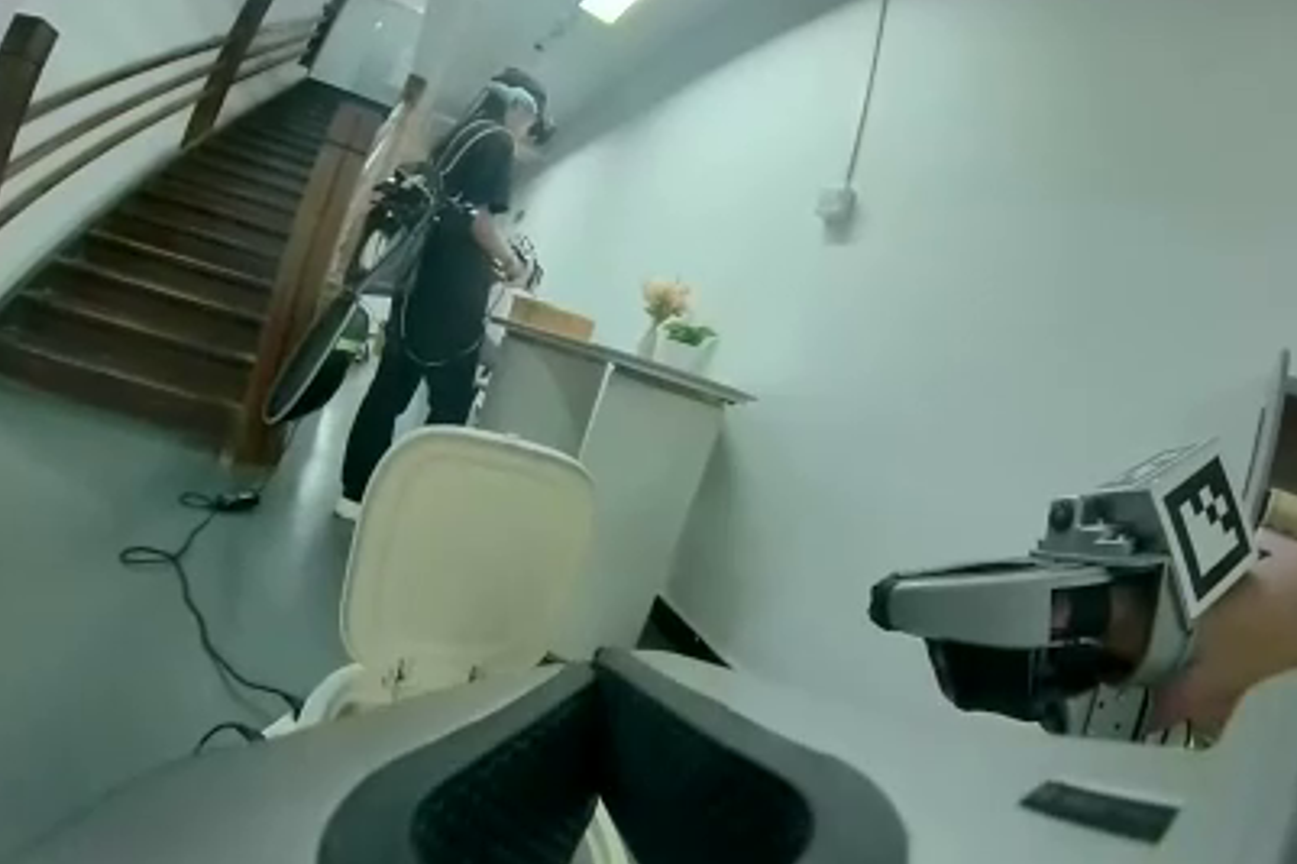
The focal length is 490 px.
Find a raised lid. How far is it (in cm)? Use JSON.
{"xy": [460, 548], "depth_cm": 40.1}
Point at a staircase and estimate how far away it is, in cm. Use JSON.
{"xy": [163, 247], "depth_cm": 213.4}
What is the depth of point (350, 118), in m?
1.509
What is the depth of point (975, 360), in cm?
88.6
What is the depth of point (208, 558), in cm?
102.0
